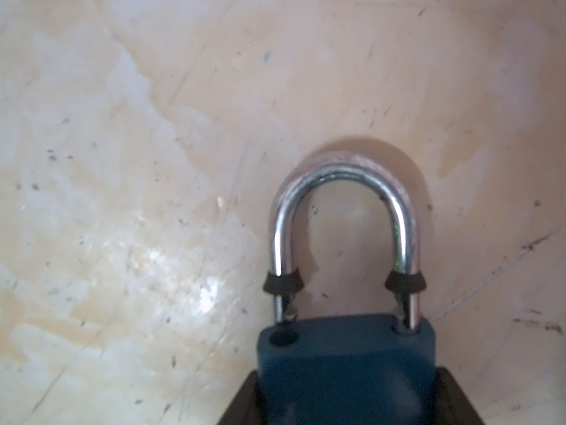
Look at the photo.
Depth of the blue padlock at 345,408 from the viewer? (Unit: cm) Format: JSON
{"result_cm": 8.4}
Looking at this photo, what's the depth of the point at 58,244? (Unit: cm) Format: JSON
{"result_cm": 10.0}
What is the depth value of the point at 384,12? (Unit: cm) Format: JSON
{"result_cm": 8.0}
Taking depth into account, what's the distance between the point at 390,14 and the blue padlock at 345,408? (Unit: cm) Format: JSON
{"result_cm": 9.0}
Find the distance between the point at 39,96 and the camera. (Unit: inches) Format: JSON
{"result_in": 3.7}
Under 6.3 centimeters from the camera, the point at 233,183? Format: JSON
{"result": false}
